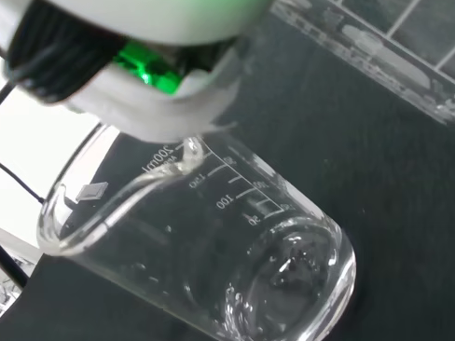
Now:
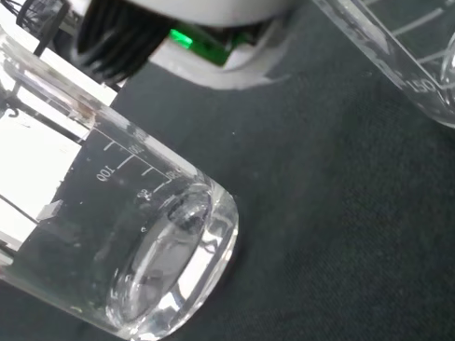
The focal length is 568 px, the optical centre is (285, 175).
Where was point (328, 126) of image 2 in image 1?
[444, 177]
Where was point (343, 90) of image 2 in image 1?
[454, 143]
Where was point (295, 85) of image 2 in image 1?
[391, 123]
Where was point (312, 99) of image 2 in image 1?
[418, 144]
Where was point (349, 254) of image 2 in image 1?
out of view
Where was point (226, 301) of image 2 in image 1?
[357, 336]
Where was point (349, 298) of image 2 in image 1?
out of view
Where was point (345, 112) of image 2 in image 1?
out of view
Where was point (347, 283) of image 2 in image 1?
out of view
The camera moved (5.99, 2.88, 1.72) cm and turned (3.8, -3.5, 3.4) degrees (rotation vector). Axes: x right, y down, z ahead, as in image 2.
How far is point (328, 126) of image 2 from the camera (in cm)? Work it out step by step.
Same point in image 1: (444, 177)
Lens distortion: small
Corrected for the turn = (444, 177) rotated by (-3.8, 3.5, -3.4) degrees = (483, 204)
Parallax in x = 483 - 328 = 155 px
Pixels from centre = 483 - 285 = 198 px
Depth = (focal length · move right - pixels from centre · move ahead) / parallax = (568 · 5.99 - 198 · 1.72) / 155 = (3402.32 - 340.56) / 155 = 3061.76 / 155 = 19.8 cm
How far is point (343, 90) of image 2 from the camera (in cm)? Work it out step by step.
Same point in image 1: (454, 143)
Lens distortion: small
Corrected for the turn = (454, 143) rotated by (-3.8, 3.5, -3.4) degrees = (491, 169)
Parallax in x = 491 - 343 = 148 px
Pixels from centre = 491 - 285 = 206 px
Depth = (focal length · move right - pixels from centre · move ahead) / parallax = (568 · 5.99 - 206 · 1.72) / 148 = (3402.32 - 354.32) / 148 = 3048 / 148 = 20.6 cm
